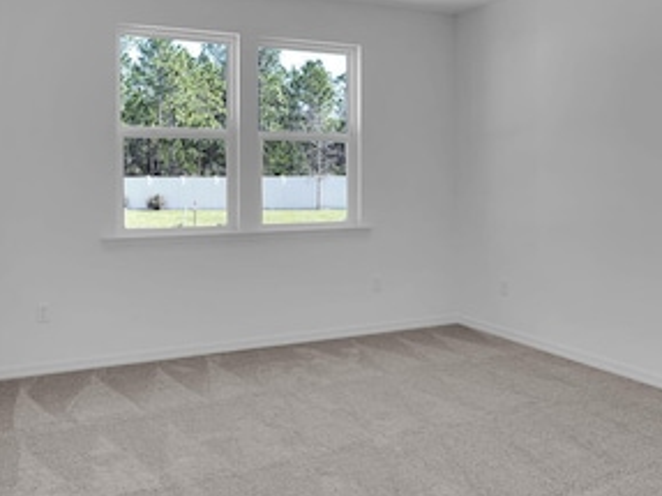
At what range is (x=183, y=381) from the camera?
429cm

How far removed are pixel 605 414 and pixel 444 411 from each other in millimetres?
814

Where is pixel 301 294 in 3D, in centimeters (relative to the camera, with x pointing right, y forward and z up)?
(-21, 523, -32)

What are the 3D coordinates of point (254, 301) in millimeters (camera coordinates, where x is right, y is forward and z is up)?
(-533, 5064, -359)

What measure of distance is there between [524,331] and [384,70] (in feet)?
7.25

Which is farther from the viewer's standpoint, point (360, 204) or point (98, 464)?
point (360, 204)

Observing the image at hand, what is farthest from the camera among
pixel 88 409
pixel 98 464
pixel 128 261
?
pixel 128 261

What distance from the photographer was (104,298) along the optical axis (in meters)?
4.61

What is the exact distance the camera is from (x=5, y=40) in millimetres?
4189

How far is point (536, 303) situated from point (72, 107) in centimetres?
336

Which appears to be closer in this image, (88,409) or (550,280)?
(88,409)

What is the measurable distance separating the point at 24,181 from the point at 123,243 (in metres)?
0.71

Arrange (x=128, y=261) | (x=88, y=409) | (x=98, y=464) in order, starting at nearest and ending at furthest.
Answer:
1. (x=98, y=464)
2. (x=88, y=409)
3. (x=128, y=261)

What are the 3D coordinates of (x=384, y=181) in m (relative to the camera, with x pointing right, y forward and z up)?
(0.42, 5.46, 0.53)

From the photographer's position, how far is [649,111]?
4024 mm

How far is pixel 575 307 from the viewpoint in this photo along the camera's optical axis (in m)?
4.64

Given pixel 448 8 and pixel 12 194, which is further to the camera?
pixel 448 8

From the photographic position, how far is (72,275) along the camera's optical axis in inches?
178

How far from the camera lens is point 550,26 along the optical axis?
467 centimetres

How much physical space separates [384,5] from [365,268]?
2.02 m

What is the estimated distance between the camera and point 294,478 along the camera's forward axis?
9.72 feet

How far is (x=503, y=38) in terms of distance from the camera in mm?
5103

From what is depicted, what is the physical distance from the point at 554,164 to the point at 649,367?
1.42 metres
